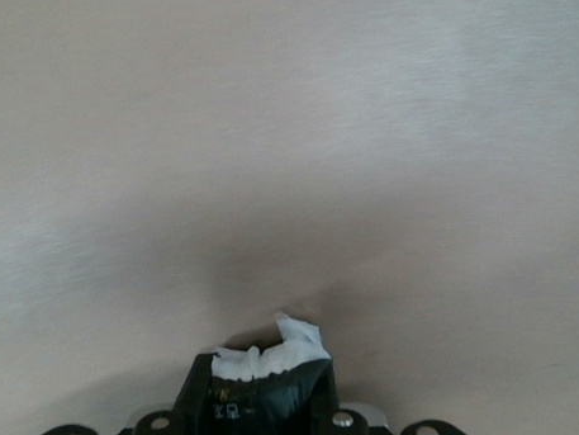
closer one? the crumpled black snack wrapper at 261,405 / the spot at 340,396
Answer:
The crumpled black snack wrapper at 261,405.
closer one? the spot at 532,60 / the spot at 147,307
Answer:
The spot at 532,60.
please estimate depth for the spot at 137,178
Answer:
155 millimeters.
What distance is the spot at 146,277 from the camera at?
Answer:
159 millimeters.
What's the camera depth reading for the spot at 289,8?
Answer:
144 millimeters.
